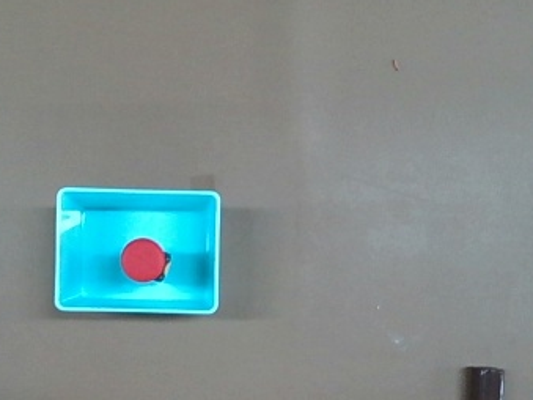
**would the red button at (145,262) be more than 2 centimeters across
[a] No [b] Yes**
b

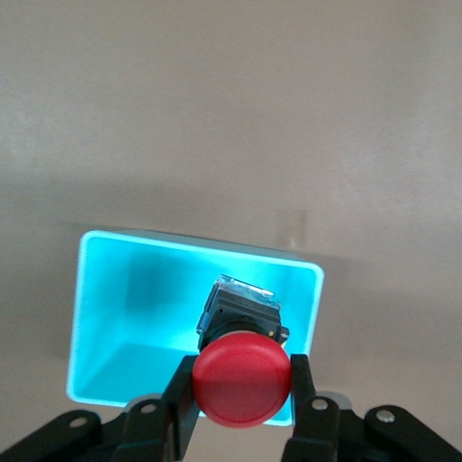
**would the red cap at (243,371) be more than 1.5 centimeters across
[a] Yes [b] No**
a

